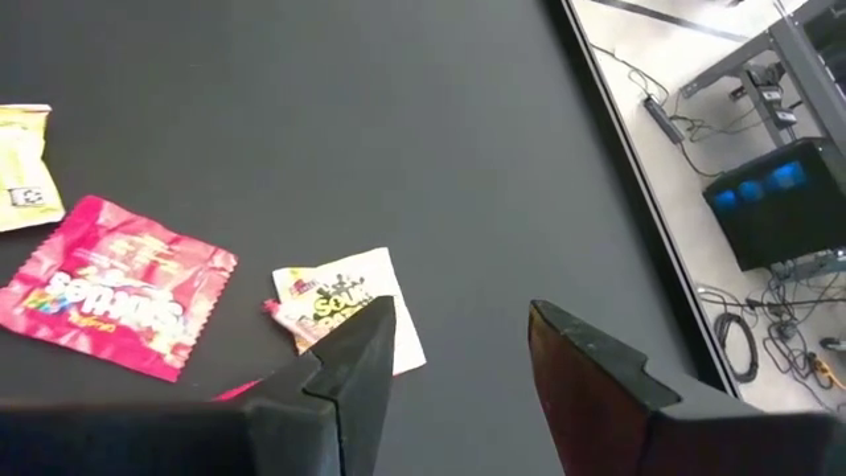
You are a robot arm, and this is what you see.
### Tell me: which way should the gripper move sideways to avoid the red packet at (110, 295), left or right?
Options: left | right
right

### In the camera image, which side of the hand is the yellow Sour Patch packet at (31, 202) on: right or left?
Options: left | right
left

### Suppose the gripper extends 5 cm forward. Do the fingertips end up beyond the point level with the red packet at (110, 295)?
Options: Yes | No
No

